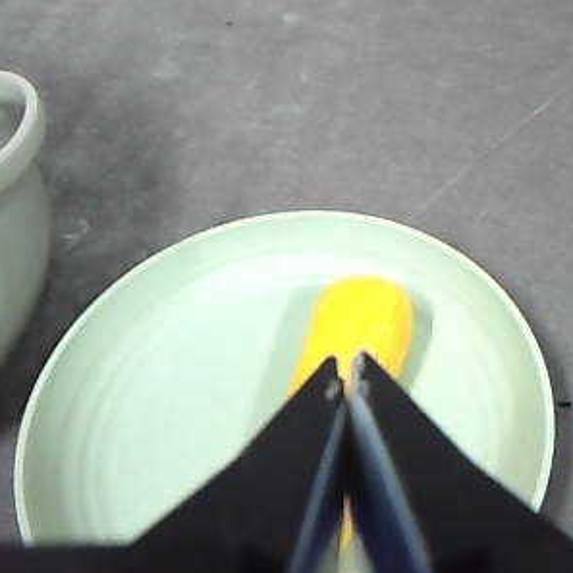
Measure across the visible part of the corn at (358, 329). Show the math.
Physical size ≈ 4.4 cm
Edge pixels: (304, 338), (413, 320)
Size in the image = √((413 - 304)² + (338 - 320)²) = 110 px
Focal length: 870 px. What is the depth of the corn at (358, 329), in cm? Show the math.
Distance from the camera = focal length · physical size / size in the image = 870 · 4.4 / 110 = 34.8 cm
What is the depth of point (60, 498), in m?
0.323
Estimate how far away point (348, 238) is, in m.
0.391
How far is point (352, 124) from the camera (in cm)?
47.7
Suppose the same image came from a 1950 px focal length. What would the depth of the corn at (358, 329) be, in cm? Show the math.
Distance from the camera = focal length · physical size / size in the image = 1950 · 4.4 / 110 = 78.0 cm
